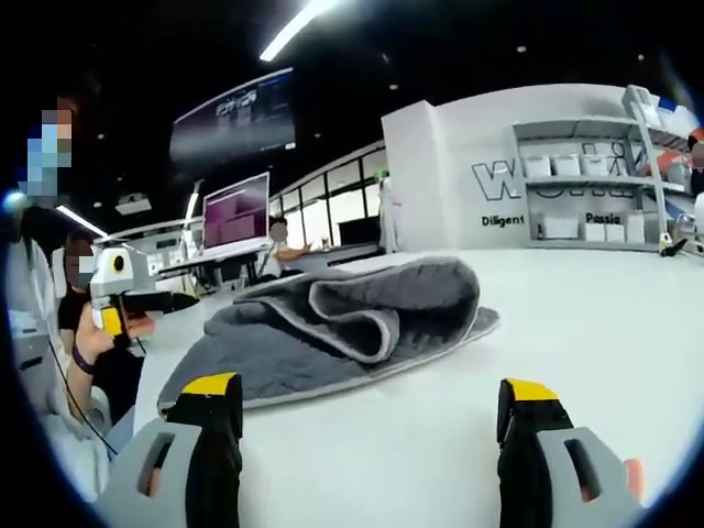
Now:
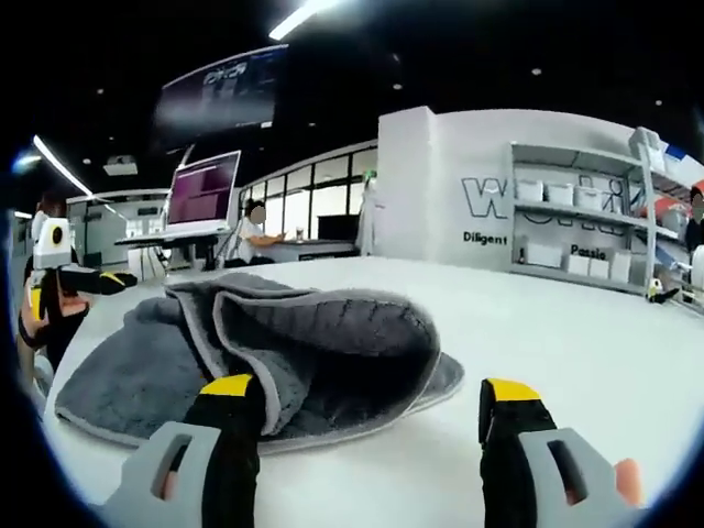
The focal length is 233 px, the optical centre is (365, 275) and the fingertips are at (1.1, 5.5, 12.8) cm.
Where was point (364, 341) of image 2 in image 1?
[432, 294]
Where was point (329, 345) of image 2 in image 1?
[408, 302]
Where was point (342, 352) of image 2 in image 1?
[417, 306]
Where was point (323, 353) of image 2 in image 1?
[403, 310]
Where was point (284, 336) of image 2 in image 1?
[374, 302]
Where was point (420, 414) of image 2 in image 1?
[474, 342]
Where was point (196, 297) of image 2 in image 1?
[280, 296]
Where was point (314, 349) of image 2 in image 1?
[397, 308]
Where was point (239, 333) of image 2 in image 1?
[337, 310]
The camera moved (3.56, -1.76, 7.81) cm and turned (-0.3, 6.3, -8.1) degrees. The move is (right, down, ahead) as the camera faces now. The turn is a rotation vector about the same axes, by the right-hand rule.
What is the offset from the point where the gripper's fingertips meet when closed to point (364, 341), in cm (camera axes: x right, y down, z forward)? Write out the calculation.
In image 1: (432, 294)
Lens distortion: small
With the camera's turn undone = (432, 294) rotated by (0.3, -6.3, 8.1) degrees = (402, 300)
Disparity in y = 300 - 341 = -41 px
Pixels from centre = 300 - 275 = 25 px
Depth = (focal length · move down - pixels from centre · move ahead) / disparity = (233 · (-1.76) - 25 · 7.81) / (-41) = (-410.08 - 195.25) / (-41) = -605.33 / (-41) = 14.8 cm
Right of the camera ≈ -0.1 cm
Down from the camera ≈ 4.4 cm
Offset = (right, down, depth) - fingertips = (-0.1, 4.4, 14.8) - (1.1, 5.5, 12.8) = (-1.2, -1.1, 2.0) cm
Would the fingertips close on that exact spot? no
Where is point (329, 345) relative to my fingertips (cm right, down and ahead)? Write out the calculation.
In image 1: (408, 302)
Lens distortion: small
With the camera's turn undone = (408, 302) rotated by (0.3, -6.3, 8.1) degrees = (378, 304)
Disparity in x = 378 - 329 = 49 px
Pixels from centre = 378 - 365 = 13 px
Depth = (focal length · move right - pixels from centre · move ahead) / disparity = (233 · 3.56 - 13 · 7.81) / 49 = (829.48 - 101.53) / 49 = 727.95 / 49 = 14.9 cm
Right of the camera ≈ -2.4 cm
Down from the camera ≈ 4.7 cm
Offset = (right, down, depth) - fingertips = (-2.4, 4.7, 14.9) - (1.1, 5.5, 12.8) = (-3.5, -0.8, 2.1) cm
Would the fingertips close on that exact spot? no
